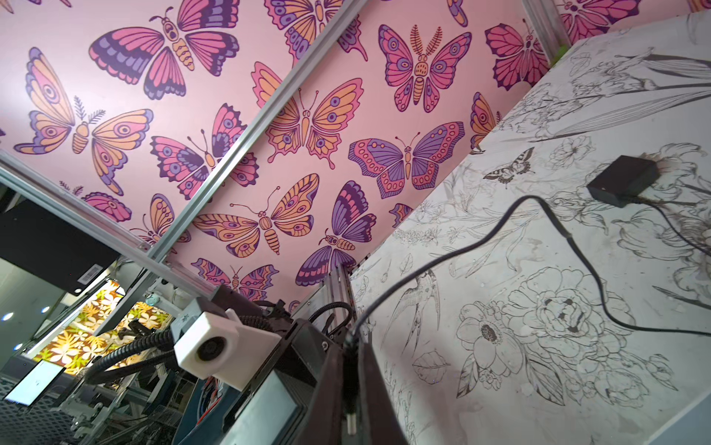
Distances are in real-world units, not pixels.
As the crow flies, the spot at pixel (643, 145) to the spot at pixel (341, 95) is 0.494 m.
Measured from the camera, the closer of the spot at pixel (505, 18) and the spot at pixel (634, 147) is the spot at pixel (634, 147).
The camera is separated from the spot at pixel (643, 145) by 0.314 m.
